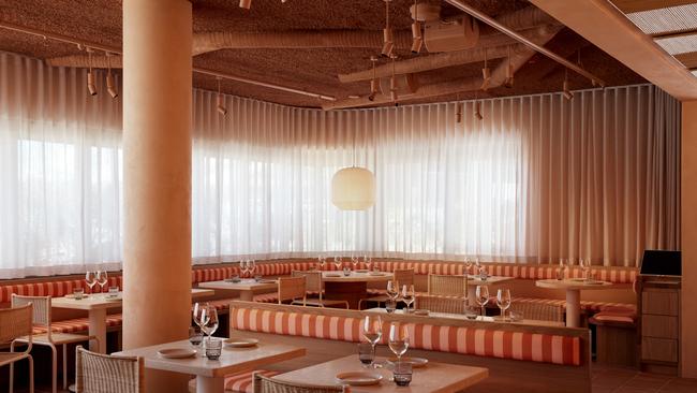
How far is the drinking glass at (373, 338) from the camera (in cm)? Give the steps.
Edge pixels: (377, 314), (373, 367)
Physical span ≈ 27.7 cm
Span in pixels = √((377 − 373)² + (367 − 314)²) = 53 px
Focal length ≈ 760 px
Distance from the camera = focal length × physical span / span in pixels = 760 × 27.7 / 53 = 397.2 cm
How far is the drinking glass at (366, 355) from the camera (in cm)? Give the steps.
Edge pixels: (365, 342), (366, 367)
Physical span ≈ 13.5 cm
Span in pixels = √((366 − 365)² + (367 − 342)²) = 25 px
Distance from the camera = focal length × physical span / span in pixels = 760 × 13.5 / 25 = 410.4 cm
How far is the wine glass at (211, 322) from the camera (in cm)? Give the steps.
Edge pixels: (208, 304), (211, 336)
Physical span ≈ 19.4 cm
Span in pixels = √((211 − 208)² + (336 − 304)²) = 32 px
Distance from the camera = focal length × physical span / span in pixels = 760 × 19.4 / 32 = 460.7 cm
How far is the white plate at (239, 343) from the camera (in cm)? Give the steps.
Edge pixels: (223, 343), (258, 343)
Physical span ≈ 21.1 cm
Span in pixels = 258 − 223 = 35 px
Distance from the camera = focal length × physical span / span in pixels = 760 × 21.1 / 35 = 458.2 cm
